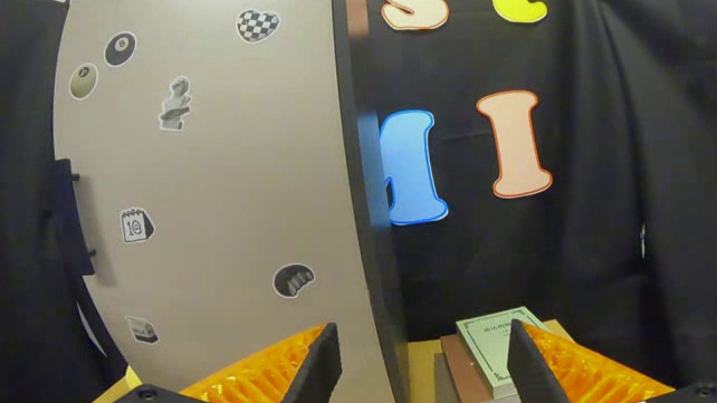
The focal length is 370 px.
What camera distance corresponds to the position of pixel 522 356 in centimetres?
12.2

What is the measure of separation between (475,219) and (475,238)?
0.05 m

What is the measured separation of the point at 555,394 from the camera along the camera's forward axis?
0.272 feet

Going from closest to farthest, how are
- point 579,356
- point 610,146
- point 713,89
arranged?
point 579,356 → point 713,89 → point 610,146

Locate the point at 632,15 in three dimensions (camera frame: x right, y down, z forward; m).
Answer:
(0.684, -0.549, 0.590)

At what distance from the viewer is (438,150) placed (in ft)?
2.71

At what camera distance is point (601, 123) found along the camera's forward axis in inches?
29.18

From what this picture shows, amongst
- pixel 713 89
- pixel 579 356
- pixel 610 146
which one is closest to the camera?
pixel 579 356

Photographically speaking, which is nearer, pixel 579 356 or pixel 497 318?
pixel 579 356

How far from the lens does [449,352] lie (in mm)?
617

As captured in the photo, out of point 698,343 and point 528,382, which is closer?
point 528,382

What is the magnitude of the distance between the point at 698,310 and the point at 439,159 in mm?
733

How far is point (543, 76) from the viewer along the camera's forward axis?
0.80 meters

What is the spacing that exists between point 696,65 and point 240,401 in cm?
91.3

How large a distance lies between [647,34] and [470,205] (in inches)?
27.11

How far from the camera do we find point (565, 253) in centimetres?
81.3

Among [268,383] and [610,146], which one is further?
[610,146]

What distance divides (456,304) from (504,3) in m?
0.95

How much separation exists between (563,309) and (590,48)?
0.83 metres

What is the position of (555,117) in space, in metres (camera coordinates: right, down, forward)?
(0.510, -0.248, 0.803)

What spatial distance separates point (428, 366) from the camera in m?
0.67

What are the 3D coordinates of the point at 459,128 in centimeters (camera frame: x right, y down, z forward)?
(24.3, -20.0, 82.1)

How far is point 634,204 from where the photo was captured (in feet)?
2.19
